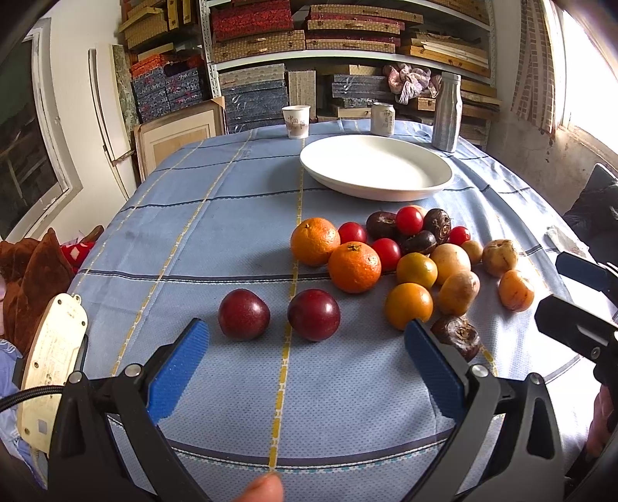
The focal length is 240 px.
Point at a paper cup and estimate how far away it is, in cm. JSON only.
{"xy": [294, 116], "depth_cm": 50.9}
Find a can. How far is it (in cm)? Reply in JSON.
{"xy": [382, 112], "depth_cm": 50.0}
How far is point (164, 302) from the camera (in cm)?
20.8
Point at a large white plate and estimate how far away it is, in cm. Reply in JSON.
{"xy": [376, 168], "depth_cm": 37.9}
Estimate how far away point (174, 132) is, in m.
1.131
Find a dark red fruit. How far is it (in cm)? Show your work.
Location: (314, 314)
Endpoints: (295, 295), (333, 333)
Span in the image = sqrt((333 - 295)^2 + (333 - 295)^2) = 54 px
True span ≈ 3.8 cm
Depth = focal length * true span / span in the image = 240 * 3.8 / 54 = 16.9 cm
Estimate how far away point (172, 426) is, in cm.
11.6
